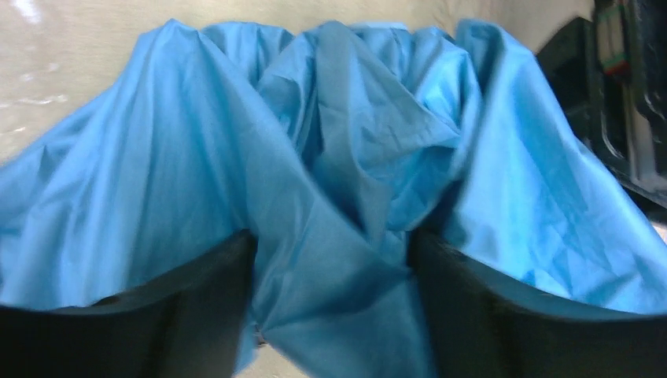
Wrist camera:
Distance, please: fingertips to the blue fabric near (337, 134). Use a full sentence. The separation between the fingertips and the blue fabric near (337, 134) measures 58 mm.
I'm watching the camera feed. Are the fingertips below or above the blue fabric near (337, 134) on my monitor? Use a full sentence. The fingertips appear below the blue fabric near (337, 134) in the 2D image.
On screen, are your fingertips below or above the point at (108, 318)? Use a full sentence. The fingertips appear above the point at (108, 318) in the image.
